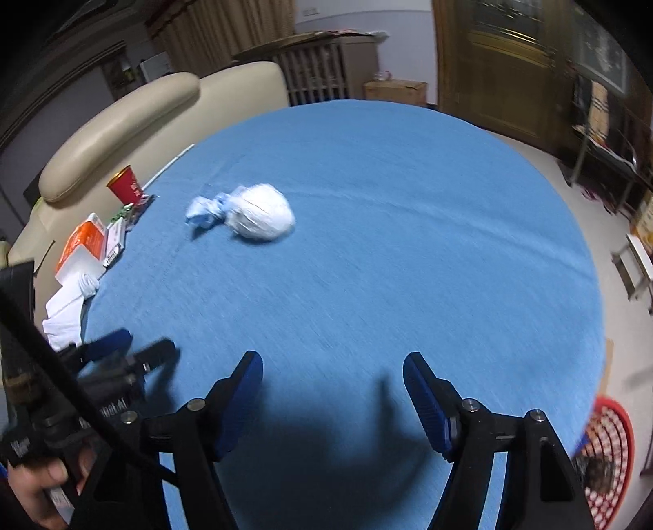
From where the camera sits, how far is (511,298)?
154 millimetres

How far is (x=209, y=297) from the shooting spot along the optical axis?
0.202m

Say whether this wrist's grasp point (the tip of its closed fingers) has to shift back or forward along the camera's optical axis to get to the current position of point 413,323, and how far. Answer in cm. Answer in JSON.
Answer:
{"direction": "forward", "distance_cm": 3.1}

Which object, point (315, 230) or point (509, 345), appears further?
point (315, 230)

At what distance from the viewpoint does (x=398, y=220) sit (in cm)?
21.7

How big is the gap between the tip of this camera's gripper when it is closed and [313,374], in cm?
3.2

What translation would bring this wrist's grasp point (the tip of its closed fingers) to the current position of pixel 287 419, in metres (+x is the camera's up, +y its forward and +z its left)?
(-0.046, 0.008, 0.027)

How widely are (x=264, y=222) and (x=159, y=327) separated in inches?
5.51

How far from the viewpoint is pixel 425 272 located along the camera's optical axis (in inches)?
7.12

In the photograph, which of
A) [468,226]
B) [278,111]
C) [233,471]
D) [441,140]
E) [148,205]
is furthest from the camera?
[278,111]

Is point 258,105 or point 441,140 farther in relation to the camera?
point 258,105

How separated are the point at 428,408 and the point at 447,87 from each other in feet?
8.140

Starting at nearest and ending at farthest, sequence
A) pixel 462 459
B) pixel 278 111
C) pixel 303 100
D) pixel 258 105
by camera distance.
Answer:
1. pixel 462 459
2. pixel 278 111
3. pixel 258 105
4. pixel 303 100

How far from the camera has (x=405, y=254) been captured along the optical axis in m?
0.194

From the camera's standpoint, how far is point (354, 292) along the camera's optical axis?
0.182 meters

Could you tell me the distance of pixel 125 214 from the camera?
35.1cm

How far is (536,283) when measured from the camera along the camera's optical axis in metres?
0.156

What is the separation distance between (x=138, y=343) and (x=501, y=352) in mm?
306

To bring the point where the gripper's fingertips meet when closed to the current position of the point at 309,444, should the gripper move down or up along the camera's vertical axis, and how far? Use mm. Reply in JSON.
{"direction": "down", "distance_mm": 58}

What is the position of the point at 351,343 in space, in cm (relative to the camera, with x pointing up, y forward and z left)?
(-3.8, 16.0, -1.4)

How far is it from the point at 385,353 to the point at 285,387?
0.067m

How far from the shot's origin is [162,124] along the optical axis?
0.426 m

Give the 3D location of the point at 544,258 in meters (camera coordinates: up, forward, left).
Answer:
(0.025, 0.167, -0.198)

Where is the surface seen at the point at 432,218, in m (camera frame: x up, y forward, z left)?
(0.063, 0.213, -0.096)

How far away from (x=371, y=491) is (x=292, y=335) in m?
0.115

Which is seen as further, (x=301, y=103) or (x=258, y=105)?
(x=301, y=103)

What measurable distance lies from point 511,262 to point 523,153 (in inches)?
83.46
